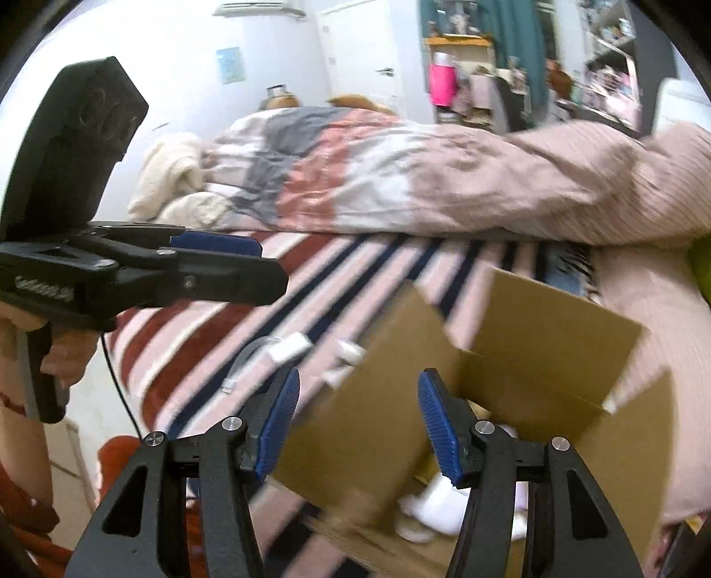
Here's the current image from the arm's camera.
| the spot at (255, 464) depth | 0.063 m |
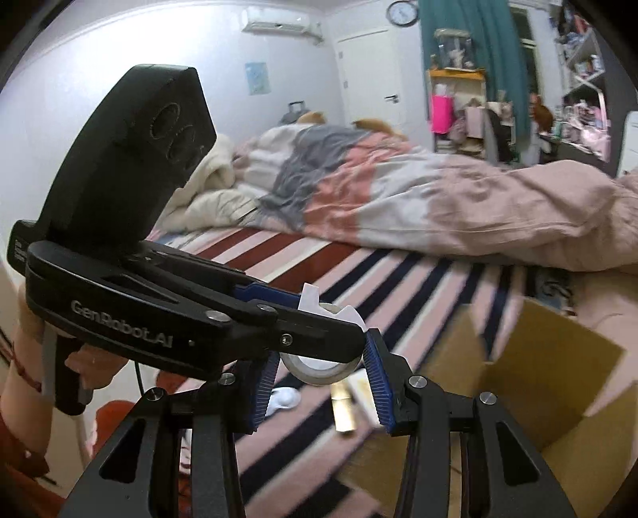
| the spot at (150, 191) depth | 0.082 m |
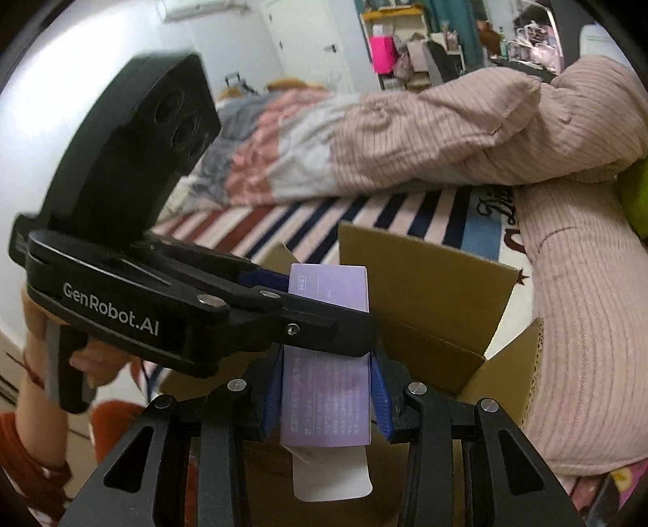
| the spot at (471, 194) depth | 0.423 m |
